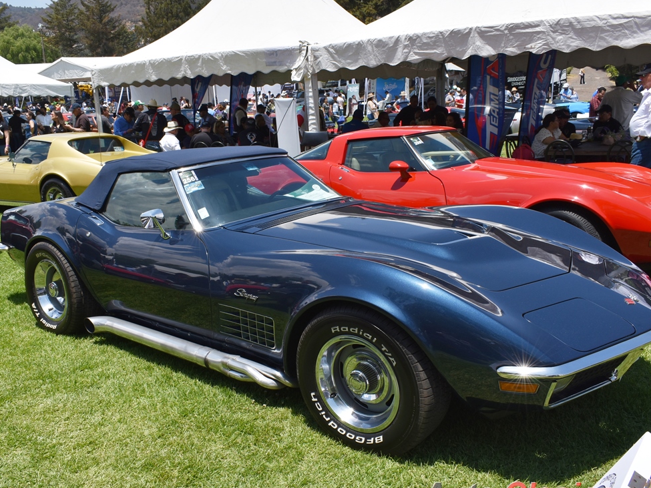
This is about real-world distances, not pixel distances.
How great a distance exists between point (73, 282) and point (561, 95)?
103ft

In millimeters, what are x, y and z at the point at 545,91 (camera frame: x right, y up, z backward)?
(3767, 2615, -10251)

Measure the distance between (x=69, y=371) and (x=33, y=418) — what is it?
59 cm

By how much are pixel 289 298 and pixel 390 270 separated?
541 millimetres

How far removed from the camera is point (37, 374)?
3.79 meters

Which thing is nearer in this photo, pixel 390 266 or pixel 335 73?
pixel 390 266

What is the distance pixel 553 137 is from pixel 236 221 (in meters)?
6.39

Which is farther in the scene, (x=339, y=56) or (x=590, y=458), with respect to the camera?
(x=339, y=56)

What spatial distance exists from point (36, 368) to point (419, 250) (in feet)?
8.93

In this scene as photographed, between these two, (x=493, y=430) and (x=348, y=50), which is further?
(x=348, y=50)

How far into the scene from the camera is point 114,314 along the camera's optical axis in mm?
4003

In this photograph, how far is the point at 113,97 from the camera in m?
42.6

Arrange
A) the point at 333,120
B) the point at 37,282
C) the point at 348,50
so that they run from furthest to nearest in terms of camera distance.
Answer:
1. the point at 333,120
2. the point at 348,50
3. the point at 37,282

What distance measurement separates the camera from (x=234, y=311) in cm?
314

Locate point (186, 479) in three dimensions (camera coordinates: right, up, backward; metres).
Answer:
(-0.63, -1.07, -2.64)

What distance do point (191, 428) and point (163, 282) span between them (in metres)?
0.88

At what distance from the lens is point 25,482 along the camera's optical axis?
2.66m

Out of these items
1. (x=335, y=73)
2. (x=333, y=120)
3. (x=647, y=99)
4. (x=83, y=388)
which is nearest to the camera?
(x=83, y=388)

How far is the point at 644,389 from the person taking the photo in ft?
10.7

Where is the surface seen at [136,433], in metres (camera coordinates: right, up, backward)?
(-1.00, -1.00, -3.05)

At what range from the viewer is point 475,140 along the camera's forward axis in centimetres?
959

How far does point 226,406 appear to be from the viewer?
327 centimetres

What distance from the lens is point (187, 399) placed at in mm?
3361
